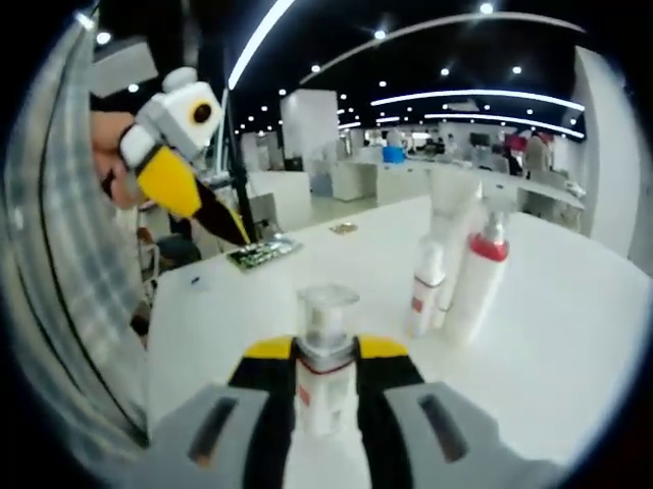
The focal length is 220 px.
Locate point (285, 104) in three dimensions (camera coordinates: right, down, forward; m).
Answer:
(-0.926, -3.130, 4.069)

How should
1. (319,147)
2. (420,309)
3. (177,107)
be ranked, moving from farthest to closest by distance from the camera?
(319,147), (420,309), (177,107)

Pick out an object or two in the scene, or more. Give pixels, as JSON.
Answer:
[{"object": "clear-capped bottle", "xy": [324, 351]}]

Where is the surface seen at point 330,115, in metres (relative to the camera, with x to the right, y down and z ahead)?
(0.093, -2.815, 4.165)

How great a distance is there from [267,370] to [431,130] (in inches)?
249.08

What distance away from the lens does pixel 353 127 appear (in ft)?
16.375

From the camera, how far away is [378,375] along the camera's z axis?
7.0cm

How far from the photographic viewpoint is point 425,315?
0.195 meters

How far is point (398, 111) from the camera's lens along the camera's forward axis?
15.575 ft

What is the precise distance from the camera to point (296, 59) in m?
2.601

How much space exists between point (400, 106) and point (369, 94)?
929 mm

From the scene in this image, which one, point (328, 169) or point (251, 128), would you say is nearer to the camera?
point (328, 169)

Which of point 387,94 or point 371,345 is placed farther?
point 387,94

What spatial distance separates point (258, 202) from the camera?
1993mm

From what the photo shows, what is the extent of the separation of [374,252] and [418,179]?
232.9 cm

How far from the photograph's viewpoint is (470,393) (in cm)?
13.0

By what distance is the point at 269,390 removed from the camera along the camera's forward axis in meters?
0.059

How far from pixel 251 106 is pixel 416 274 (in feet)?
19.024
